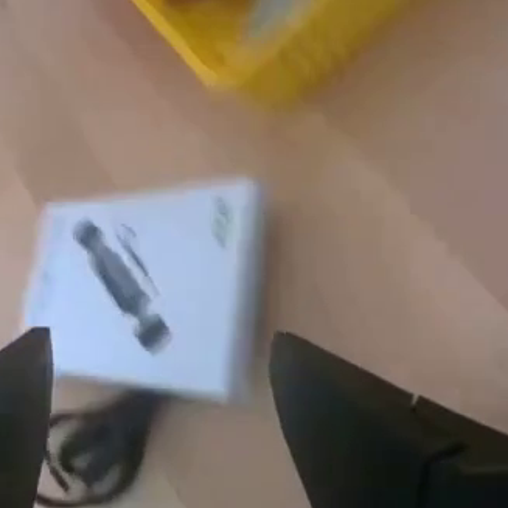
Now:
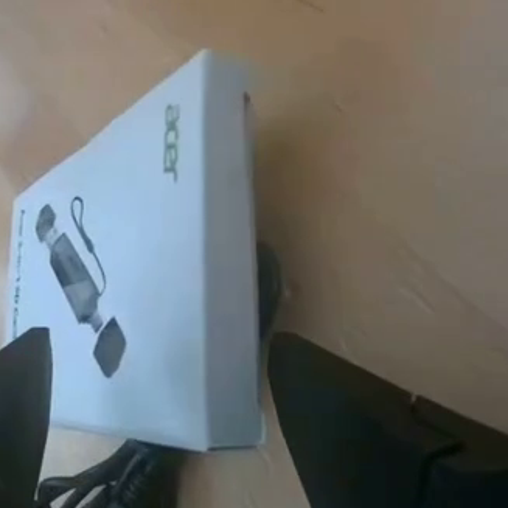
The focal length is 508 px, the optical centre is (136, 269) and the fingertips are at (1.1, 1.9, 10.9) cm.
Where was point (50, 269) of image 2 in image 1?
[89, 267]
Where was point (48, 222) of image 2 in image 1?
[90, 234]
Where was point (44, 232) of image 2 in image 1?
[85, 239]
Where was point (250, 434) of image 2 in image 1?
[247, 397]
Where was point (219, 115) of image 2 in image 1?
[256, 220]
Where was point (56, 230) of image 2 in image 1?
[99, 241]
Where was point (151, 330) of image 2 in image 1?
[195, 330]
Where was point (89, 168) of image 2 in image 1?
[143, 210]
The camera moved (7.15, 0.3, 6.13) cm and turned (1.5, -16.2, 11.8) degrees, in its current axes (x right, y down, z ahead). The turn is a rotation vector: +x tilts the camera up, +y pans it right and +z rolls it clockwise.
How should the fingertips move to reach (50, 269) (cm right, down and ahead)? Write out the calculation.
In image 1: (89, 267)
Lens distortion: small
With the camera's turn undone = (89, 267) rotated by (-1.5, 16.2, -11.8) degrees = (235, 275)
Disparity in x = 235 - 50 = 185 px
Pixels from centre = 235 - 136 = 99 px
Depth = (focal length × move right - pixels from centre × move ahead) / disparity = (508 × 7.15 - 99 × 6.13) / 185 = (3632.2 - 606.87) / 185 = 3025.33 / 185 = 16.4 cm
Right of the camera = (x - centre x) × depth / focal length = (50 - 136) × 16.4 / 508 = -2.8 cm
Down from the camera = (y - centre y) × depth / focal length = (269 - 269) × 16.4 / 508 = 0.0 cm
Offset = (right, down, depth) - fingertips = (-2.8, 0.0, 16.4) - (1.1, 1.9, 10.9) = (-3.9, -1.9, 5.5) cm
Is that point where the fingertips would close? no
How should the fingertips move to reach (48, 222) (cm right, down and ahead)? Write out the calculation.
In image 1: (90, 234)
Lens distortion: small
With the camera's turn undone = (90, 234) rotated by (-1.5, 16.2, -11.8) degrees = (229, 242)
Disparity in x = 229 - 48 = 181 px
Pixels from centre = 229 - 136 = 93 px
Depth = (focal length × move right - pixels from centre × move ahead) / disparity = (508 × 7.15 - 93 × 6.13) / 181 = (3632.2 - 570.09) / 181 = 3062.11 / 181 = 16.9 cm
Right of the camera = (x - centre x) × depth / focal length = (48 - 136) × 16.9 / 508 = -2.9 cm
Down from the camera = (y - centre y) × depth / focal length = (222 - 269) × 16.9 / 508 = -1.6 cm
Offset = (right, down, depth) - fingertips = (-2.9, -1.6, 16.9) - (1.1, 1.9, 10.9) = (-4.0, -3.5, 6.0) cm
Is that point where the fingertips would close? no
